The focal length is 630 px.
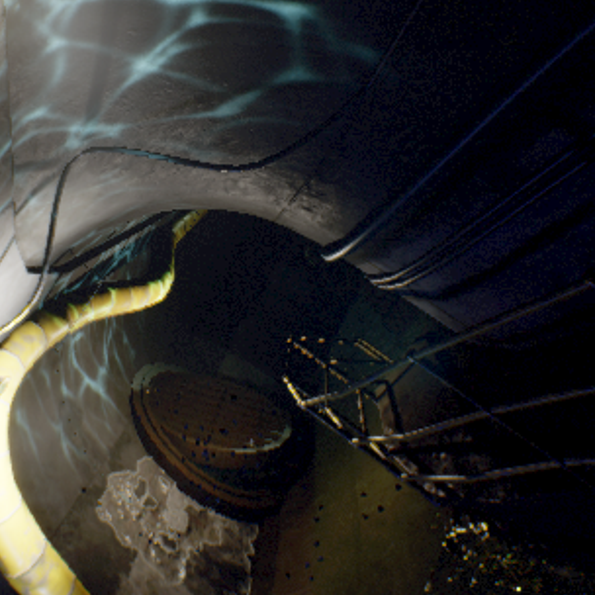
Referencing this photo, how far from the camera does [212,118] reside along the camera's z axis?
4252mm

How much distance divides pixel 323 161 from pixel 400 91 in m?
0.92

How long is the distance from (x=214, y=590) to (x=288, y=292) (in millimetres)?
9049

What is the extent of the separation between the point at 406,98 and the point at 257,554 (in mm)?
7621

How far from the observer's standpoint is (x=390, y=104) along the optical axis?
4056mm

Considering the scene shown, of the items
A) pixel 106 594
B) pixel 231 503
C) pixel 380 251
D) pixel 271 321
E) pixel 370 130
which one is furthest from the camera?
pixel 271 321

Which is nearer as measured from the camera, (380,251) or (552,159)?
(552,159)

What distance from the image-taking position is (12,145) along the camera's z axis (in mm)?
3438

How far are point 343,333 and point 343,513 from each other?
663cm

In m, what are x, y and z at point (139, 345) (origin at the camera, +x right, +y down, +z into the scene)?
(-2.91, 0.83, 11.54)

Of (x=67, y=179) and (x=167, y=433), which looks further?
(x=167, y=433)

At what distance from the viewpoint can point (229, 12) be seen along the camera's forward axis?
10.8 ft

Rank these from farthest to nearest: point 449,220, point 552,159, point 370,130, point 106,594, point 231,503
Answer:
1. point 231,503
2. point 106,594
3. point 449,220
4. point 370,130
5. point 552,159

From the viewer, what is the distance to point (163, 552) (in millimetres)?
8559

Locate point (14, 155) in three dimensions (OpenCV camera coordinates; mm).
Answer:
(-1732, -859, 3550)

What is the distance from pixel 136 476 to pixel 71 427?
49.7 inches

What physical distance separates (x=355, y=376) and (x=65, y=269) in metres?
7.96

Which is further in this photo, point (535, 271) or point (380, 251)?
point (380, 251)

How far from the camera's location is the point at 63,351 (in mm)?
8489

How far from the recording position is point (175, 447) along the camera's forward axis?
9.95 metres

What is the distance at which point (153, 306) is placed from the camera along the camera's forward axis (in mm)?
12754

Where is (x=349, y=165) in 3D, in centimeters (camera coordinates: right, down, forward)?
(37, -99, 464)

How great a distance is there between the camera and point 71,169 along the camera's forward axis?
4.20 m
